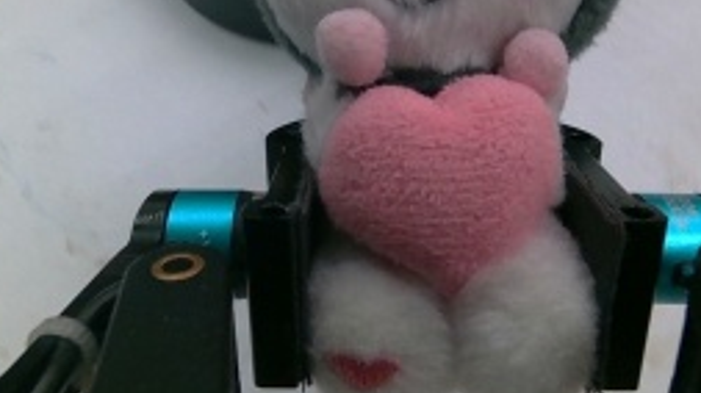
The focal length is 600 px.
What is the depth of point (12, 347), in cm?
19.3
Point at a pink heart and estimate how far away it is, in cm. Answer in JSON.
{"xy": [444, 167], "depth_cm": 7.6}
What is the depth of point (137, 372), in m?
0.055
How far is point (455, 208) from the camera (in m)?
0.076
